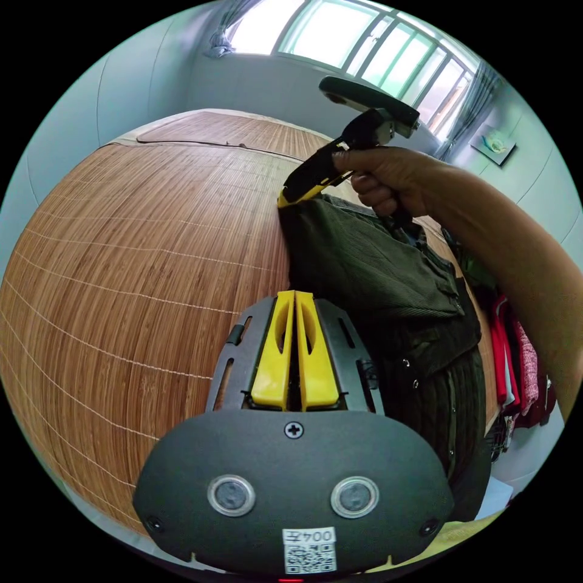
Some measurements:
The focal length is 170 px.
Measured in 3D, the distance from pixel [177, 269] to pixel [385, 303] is 34.4 cm.
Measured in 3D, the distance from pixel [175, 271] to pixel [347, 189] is 60.7 cm.
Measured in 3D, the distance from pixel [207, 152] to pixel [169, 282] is 51.1 cm.
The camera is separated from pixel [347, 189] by 54.3 cm.
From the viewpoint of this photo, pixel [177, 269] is 22.8 cm away.
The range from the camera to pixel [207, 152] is 41.1 cm.
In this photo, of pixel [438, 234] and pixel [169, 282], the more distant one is pixel [438, 234].
